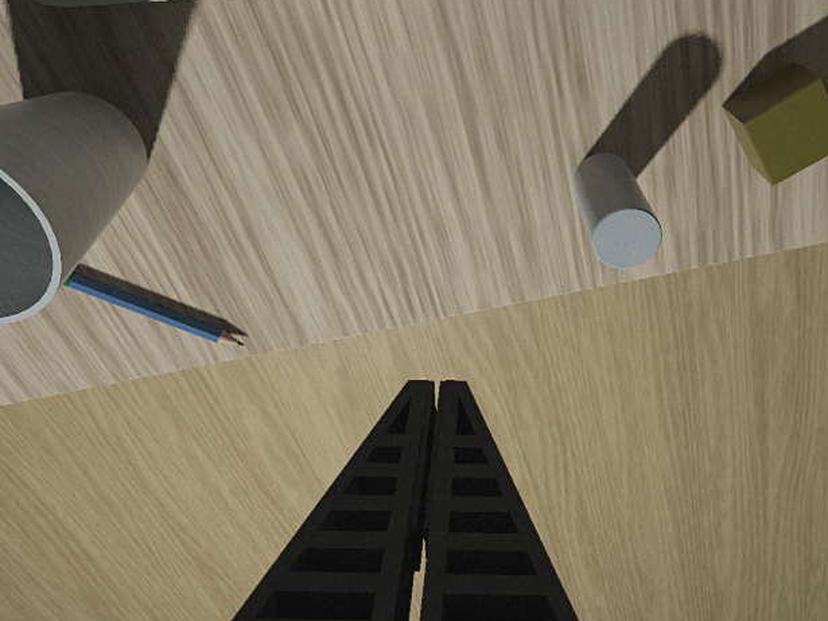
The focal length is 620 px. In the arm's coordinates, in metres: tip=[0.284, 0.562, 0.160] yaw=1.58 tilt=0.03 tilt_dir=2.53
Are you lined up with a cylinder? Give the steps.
Cylinder: at (615, 212)
Where the gripper would land: (465, 95)
Error right in the image ≈ 0.066 m
Error up in the image ≈ -0.032 m
Image right, in the arm's axes = (cos(yaw), sin(yaw)) = (cos(1.58), sin(1.58)) = (-0.009, 1.000)
Image up, in the arm's axes = (-sin(yaw), cos(yaw)) = (-1.000, -0.009)
Move = error right · image right + error up · image up = 0.066 · (-0.009, 1.000) + (-0.032) · (-1.000, -0.009) = (0.031, 0.066) m
Goal = tip + move = (0.284, 0.562) + (0.031, 0.066) = (0.315, 0.628) m
Length of the move = √(0.031² + 0.066²) = 0.073 m
Lined up (within 0.02 m)? 0.073 ≥ 0.02, so no
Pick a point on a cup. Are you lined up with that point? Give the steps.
Cup: at (65, 187)
Where the gripper would land: (465, 95)
Error right in the image ≈ -0.158 m
Error up in the image ≈ -0.016 m
Image right, in the arm's axes = (cos(yaw), sin(yaw)) = (cos(1.58), sin(1.58)) = (-0.009, 1.000)
Image up, in the arm's axes = (-sin(yaw), cos(yaw)) = (-1.000, -0.009)
Move = error right · image right + error up · image up = -0.158 · (-0.009, 1.000) + (-0.016) · (-1.000, -0.009) = (0.017, -0.158) m
Goal = tip + move = (0.284, 0.562) + (0.017, -0.158) = (0.301, 0.404) m
Length of the move = √(0.017² + (-0.158)²) = 0.159 m
Lined up (within 0.02 m)? 0.159 ≥ 0.02, so no
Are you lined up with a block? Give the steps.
Block: at (786, 123)
Where the gripper would land: (465, 95)
Error right in the image ≈ 0.149 m
Error up in the image ≈ -0.004 m
Image right, in the arm's axes = (cos(yaw), sin(yaw)) = (cos(1.58), sin(1.58)) = (-0.009, 1.000)
Image up, in the arm's axes = (-sin(yaw), cos(yaw)) = (-1.000, -0.009)
Move = error right · image right + error up · image up = 0.149 · (-0.009, 1.000) + (-0.004) · (-1.000, -0.009) = (0.003, 0.149) m
Goal = tip + move = (0.284, 0.562) + (0.003, 0.149) = (0.287, 0.711) m
Length of the move = √(0.003² + 0.149²) = 0.149 m
Lined up (within 0.02 m)? 0.149 ≥ 0.02, so no
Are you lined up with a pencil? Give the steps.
Pencil: at (148, 309)
Where the gripper would land: (465, 95)
Error right in the image ≈ -0.187 m
Error up in the image ≈ -0.123 m
Image right, in the arm's axes = (cos(yaw), sin(yaw)) = (cos(1.58), sin(1.58)) = (-0.009, 1.000)
Image up, in the arm's axes = (-sin(yaw), cos(yaw)) = (-1.000, -0.009)
Move = error right · image right + error up · image up = -0.187 · (-0.009, 1.000) + (-0.123) · (-1.000, -0.009) = (0.125, -0.186) m
Goal = tip + move = (0.284, 0.562) + (0.125, -0.186) = (0.409, 0.376) m
Length of the move = √(0.125² + (-0.186)²) = 0.224 m
Lined up (within 0.02 m)? 0.224 ≥ 0.02, so no
